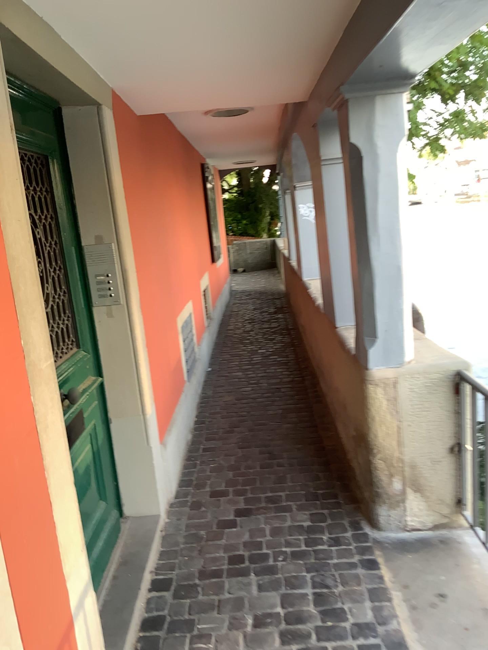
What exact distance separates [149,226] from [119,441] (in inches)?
47.6

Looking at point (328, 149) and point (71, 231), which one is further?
point (328, 149)

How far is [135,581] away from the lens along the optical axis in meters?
2.19

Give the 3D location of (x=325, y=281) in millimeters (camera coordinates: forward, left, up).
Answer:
(3258, -481, 247)

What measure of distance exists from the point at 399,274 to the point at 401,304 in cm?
13

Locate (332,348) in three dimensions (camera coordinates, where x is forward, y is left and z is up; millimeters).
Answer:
(3301, -534, -151)

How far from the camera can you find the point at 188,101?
2861 mm

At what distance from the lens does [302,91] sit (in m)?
2.65

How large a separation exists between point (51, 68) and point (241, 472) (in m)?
2.21

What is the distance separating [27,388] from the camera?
1.27 meters

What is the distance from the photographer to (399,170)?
2166 millimetres

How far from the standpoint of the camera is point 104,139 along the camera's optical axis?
232 cm

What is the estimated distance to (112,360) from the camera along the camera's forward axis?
2494mm

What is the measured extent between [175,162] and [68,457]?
345 centimetres

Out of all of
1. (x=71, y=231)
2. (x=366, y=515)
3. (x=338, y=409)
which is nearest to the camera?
(x=71, y=231)

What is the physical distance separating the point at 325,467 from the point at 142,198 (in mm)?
1807

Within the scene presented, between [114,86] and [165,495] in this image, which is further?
[165,495]

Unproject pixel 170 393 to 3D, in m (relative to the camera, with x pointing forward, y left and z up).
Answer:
(3.46, 0.48, -0.45)

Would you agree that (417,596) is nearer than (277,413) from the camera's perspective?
Yes

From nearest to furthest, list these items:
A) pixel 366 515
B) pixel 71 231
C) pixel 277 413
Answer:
pixel 71 231, pixel 366 515, pixel 277 413

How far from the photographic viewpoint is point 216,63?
2162mm

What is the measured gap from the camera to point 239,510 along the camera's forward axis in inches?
106

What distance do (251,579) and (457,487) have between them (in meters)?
0.98
